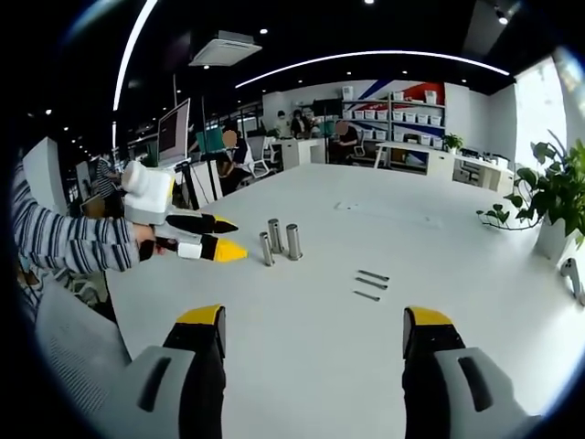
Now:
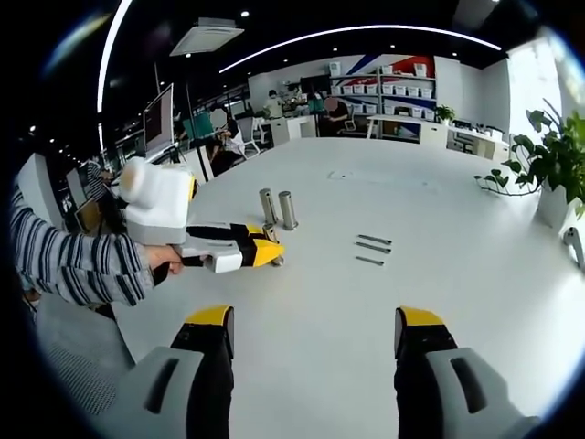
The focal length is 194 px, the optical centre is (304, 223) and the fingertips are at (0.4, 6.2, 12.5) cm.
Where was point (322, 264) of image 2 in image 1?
[322, 296]
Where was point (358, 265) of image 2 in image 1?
[356, 300]
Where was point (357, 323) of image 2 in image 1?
[351, 353]
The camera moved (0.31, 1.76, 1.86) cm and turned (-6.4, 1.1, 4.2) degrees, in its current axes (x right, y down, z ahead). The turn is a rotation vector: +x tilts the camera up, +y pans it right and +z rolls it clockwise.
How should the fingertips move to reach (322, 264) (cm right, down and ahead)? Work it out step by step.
In image 1: (322, 296)
Lens distortion: small
With the camera's turn undone = (322, 296) rotated by (6.4, -1.1, -4.2) degrees = (322, 271)
Disparity in y = 271 - 264 = 7 px, too small to triangulate
Depth by eye ≈ 25.3 cm
Right of the camera ≈ 2.3 cm
Down from the camera ≈ 5.5 cm
Offset = (right, down, depth) - fingertips = (2.3, 5.5, 25.3) - (0.4, 6.2, 12.5) = (1.9, -0.7, 12.8) cm
Between the fingers? no
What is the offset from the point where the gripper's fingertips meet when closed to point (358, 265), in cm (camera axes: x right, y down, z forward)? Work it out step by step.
In image 1: (356, 300)
Lens distortion: small
With the camera's turn undone = (356, 300) rotated by (6.4, -1.1, -4.2) degrees = (355, 272)
Disparity in y = 272 - 265 = 7 px, too small to triangulate
Depth by eye ≈ 24.2 cm
Right of the camera ≈ 7.1 cm
Down from the camera ≈ 5.5 cm
Offset = (right, down, depth) - fingertips = (7.1, 5.5, 24.2) - (0.4, 6.2, 12.5) = (6.7, -0.7, 11.7) cm
Between the fingers? no
